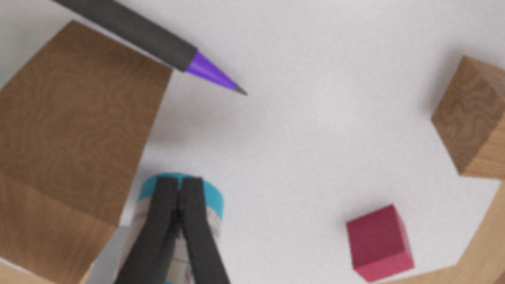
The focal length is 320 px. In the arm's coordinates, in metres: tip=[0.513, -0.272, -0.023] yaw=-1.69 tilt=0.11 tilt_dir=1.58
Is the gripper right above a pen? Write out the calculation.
Pen: pixel (99, 10)
Spot straight below the gripper: (193, 138)
Gap right in the picture: about -0.029 m
Gap up in the picture: about 0.066 m
Picture right, in the arm's axes = (cos(yaw), sin(yaw)) = (cos(-1.69), sin(-1.69)) = (-0.119, -0.993)
Picture up, in the arm's axes = (-sin(yaw), cos(yaw)) = (0.993, -0.119)
Move = gap right * picture right + gap up * picture up = -0.029 * (-0.119, -0.993) + 0.066 * (0.993, -0.119) = (0.069, 0.021) m
Goal = tip + move = (0.513, -0.272) + (0.069, 0.021) = (0.582, -0.251) m
Distance to move = sqrt(0.069^2 + 0.021^2) = 0.072 m
Lined up (within 0.02 m)? 0.072 >= 0.02, so no
